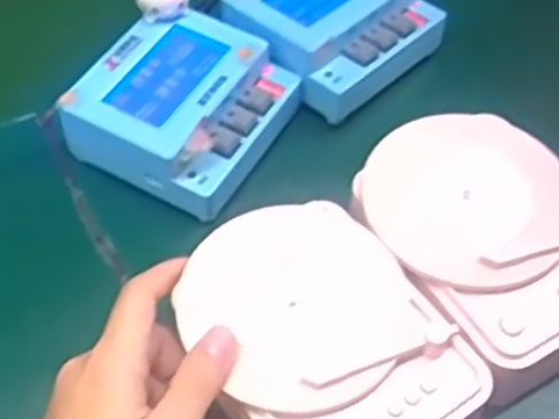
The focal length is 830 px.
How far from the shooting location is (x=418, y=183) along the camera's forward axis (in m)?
0.451

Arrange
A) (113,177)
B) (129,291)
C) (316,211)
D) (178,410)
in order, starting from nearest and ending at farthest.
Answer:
1. (178,410)
2. (129,291)
3. (316,211)
4. (113,177)

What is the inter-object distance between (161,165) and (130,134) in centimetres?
2.3

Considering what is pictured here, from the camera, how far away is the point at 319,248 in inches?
15.43

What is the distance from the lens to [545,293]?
0.382m

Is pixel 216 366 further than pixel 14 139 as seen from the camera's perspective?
No

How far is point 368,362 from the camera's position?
36.1 cm

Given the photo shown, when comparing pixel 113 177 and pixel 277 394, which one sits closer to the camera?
pixel 277 394

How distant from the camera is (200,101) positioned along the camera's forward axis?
447mm

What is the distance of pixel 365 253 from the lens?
0.391 metres

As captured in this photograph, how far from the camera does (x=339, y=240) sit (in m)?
0.396

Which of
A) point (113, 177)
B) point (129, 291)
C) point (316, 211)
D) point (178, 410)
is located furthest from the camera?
point (113, 177)

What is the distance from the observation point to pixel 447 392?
13.86 inches

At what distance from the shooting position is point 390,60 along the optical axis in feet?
1.611

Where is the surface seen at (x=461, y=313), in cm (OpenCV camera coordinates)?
(8.1, 4.7, 37.5)

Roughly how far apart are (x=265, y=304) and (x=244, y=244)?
3.2 cm

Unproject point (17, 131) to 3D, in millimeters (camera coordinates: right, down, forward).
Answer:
(-154, -46, 486)

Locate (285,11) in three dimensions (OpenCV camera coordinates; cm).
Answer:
(0.4, -11.9, 49.5)

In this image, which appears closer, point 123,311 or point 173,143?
point 123,311

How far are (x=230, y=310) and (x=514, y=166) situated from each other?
16.7cm

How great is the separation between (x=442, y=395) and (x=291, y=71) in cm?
21.3

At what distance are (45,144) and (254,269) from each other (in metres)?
0.172

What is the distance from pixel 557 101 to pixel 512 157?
0.628ft
